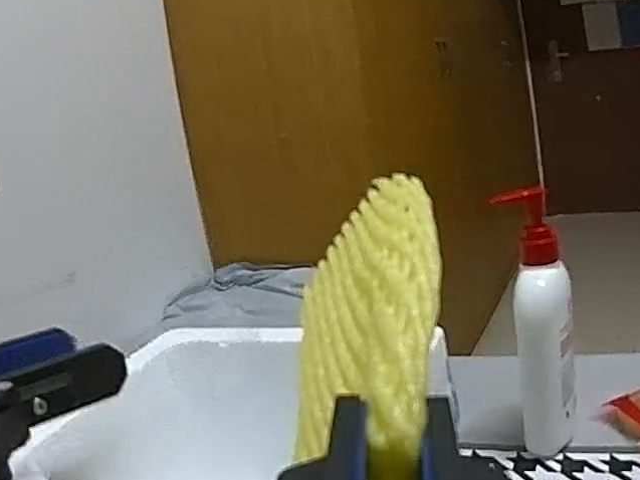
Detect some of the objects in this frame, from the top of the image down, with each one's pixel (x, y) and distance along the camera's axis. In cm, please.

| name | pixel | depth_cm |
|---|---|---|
| gray cloth | [236, 294] | 163.4 |
| white pump bottle | [542, 298] | 41.0 |

